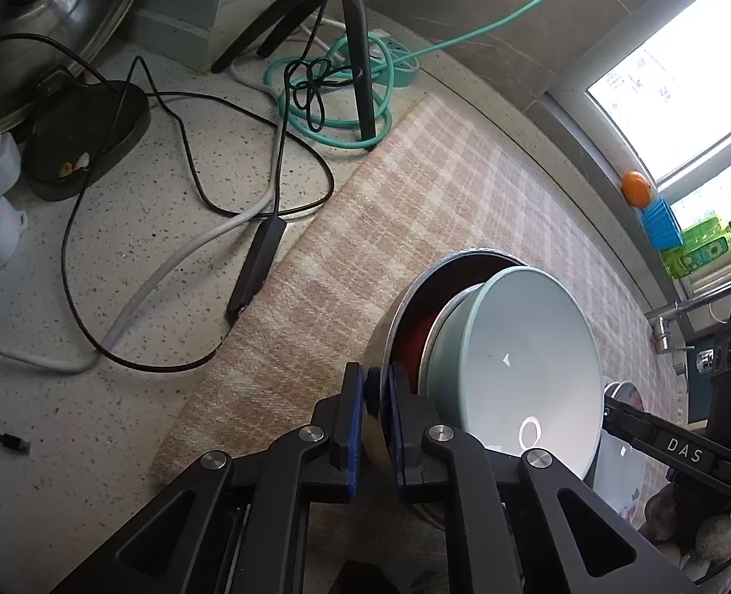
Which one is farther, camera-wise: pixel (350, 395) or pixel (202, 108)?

pixel (202, 108)

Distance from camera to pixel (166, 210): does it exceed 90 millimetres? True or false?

true

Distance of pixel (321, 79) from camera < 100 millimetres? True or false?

false

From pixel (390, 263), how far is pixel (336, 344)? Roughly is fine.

about 70 millimetres

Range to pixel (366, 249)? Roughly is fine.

about 213 millimetres

